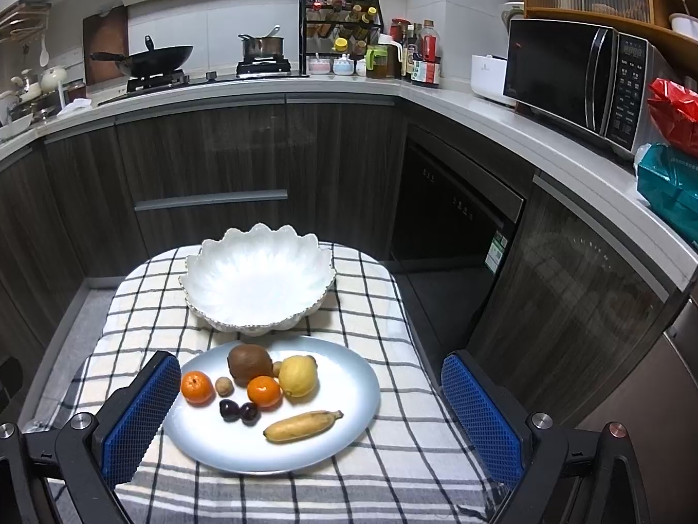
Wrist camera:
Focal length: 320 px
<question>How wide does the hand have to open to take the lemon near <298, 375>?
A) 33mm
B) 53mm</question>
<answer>B</answer>
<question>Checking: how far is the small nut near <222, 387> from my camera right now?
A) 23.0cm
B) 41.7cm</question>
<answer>B</answer>
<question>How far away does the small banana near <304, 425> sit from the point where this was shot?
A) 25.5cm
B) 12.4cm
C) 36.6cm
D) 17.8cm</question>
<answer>C</answer>
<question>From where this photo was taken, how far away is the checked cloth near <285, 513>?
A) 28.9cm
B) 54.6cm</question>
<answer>A</answer>
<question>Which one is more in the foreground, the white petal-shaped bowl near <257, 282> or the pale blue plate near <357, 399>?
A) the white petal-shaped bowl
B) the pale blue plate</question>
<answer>B</answer>
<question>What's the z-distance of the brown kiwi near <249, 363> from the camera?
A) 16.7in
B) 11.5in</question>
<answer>A</answer>
